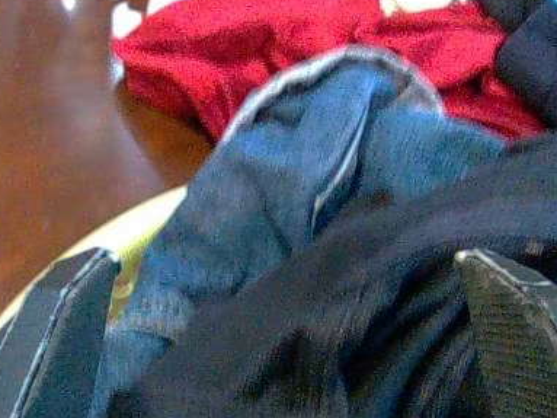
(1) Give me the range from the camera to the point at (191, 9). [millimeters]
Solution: approximately 370 millimeters
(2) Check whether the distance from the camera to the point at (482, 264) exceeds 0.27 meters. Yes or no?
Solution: no
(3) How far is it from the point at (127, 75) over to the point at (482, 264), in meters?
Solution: approximately 0.315 meters
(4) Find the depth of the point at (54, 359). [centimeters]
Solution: approximately 7.7 centimeters
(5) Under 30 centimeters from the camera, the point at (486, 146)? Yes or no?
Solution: yes
